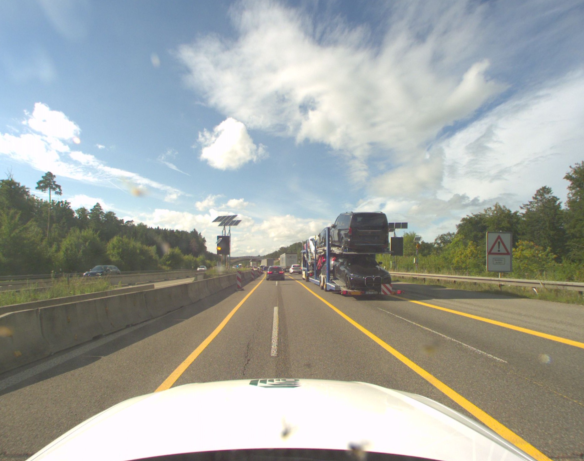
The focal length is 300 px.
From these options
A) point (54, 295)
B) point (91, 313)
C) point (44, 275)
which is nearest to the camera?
point (91, 313)

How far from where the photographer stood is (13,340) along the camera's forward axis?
4369mm

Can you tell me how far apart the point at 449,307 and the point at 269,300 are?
269 inches

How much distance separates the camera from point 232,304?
38.2 ft

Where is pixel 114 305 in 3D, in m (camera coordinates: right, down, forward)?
(-4.32, 1.79, 6.95)

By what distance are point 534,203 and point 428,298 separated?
91022mm

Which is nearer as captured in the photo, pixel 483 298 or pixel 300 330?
pixel 300 330

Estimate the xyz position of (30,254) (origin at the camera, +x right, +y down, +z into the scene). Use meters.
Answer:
(-27.50, 2.46, 29.96)

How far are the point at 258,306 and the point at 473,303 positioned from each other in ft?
26.1

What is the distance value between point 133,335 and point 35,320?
189 cm

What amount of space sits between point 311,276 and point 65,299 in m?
21.2

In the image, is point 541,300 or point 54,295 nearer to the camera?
point 54,295

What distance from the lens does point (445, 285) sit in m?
20.1

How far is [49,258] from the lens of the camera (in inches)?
1369

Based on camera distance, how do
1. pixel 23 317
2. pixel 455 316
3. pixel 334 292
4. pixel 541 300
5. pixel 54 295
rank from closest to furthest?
1. pixel 23 317
2. pixel 54 295
3. pixel 455 316
4. pixel 541 300
5. pixel 334 292

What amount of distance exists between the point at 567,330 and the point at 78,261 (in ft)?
150

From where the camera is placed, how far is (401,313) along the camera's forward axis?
30.6ft

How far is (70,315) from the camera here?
5583 mm

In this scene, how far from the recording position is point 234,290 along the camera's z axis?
18208 mm

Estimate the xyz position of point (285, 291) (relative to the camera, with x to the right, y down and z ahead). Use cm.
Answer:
(-42, 349, 1715)

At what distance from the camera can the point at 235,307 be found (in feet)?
35.1

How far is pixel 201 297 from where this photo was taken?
1326cm

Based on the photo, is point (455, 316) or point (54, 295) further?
point (455, 316)
